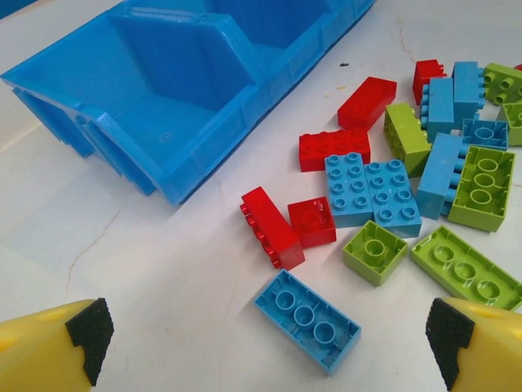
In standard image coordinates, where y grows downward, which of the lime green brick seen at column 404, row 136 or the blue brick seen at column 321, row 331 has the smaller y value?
the lime green brick
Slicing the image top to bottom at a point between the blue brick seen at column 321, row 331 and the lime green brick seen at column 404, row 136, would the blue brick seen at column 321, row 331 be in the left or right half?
left
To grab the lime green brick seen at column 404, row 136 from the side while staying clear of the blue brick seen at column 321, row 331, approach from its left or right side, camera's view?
right
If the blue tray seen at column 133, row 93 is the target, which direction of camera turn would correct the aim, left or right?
left
